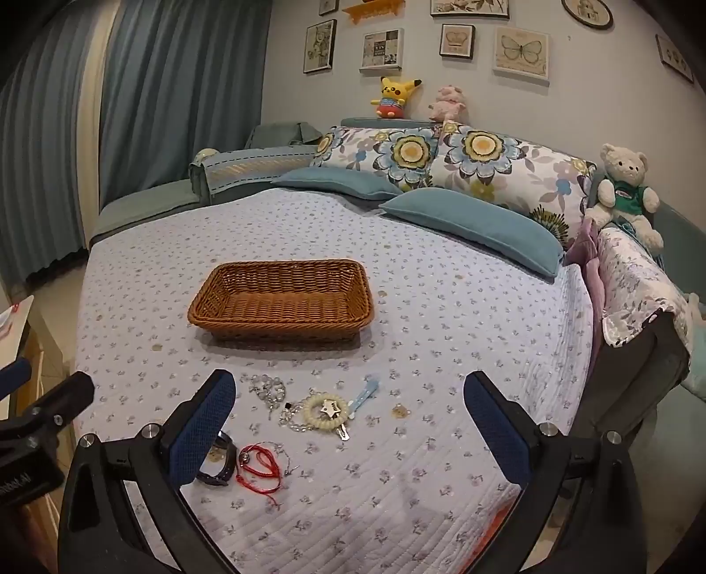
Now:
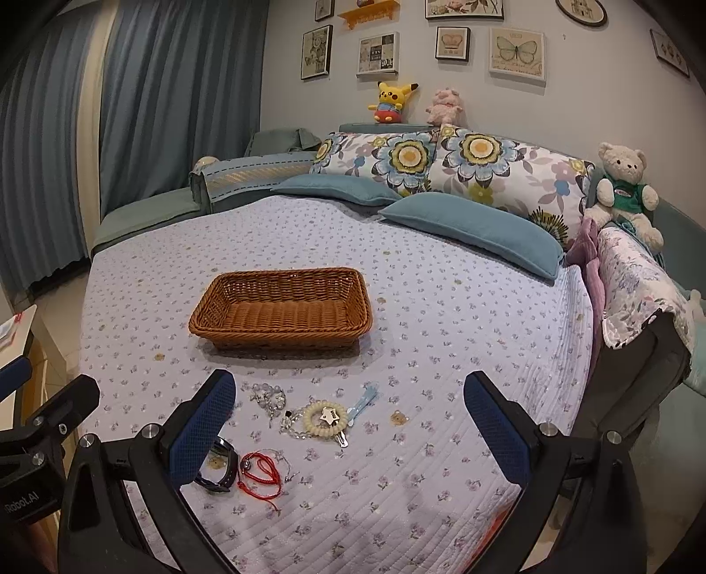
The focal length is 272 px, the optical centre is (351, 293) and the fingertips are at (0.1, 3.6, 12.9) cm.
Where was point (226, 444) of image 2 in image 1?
[224, 437]
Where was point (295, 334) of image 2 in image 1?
[296, 325]
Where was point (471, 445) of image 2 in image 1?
[473, 440]
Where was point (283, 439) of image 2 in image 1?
[283, 432]
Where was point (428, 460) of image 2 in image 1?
[429, 454]
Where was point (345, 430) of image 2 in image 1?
[346, 423]
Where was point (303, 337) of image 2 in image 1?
[304, 328]
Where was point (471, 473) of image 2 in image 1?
[473, 468]
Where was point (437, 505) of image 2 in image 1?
[440, 500]
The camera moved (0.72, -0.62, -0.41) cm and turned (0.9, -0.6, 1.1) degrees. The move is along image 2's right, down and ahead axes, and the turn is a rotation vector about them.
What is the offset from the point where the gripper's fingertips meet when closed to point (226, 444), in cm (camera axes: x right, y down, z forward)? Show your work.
In image 1: (224, 437)
Lens distortion: too large to triangulate
Estimated depth ≈ 25.3 cm
Right of the camera ≈ -14.4 cm
Down from the camera ≈ 17.4 cm
From the fingertips = (right, down, depth) - fingertips = (-14.4, 17.4, 25.3) - (0.1, 3.6, 12.9) = (-14.5, 13.8, 12.4) cm
Is that point where the fingertips would close? no
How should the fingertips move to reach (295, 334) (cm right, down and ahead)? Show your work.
In image 1: (296, 325)
Lens distortion: small
With the camera's turn undone = (296, 325) rotated by (-0.9, 0.6, -1.1) degrees = (300, 330)
Parallax in x = 300 - 295 = 5 px, too small to triangulate
Estimated depth ≈ 37.1 cm
Right of the camera ≈ -7.8 cm
Down from the camera ≈ 5.7 cm
From the fingertips = (right, down, depth) - fingertips = (-7.8, 5.7, 37.1) - (0.1, 3.6, 12.9) = (-7.9, 2.1, 24.2) cm
Is that point where the fingertips would close? no
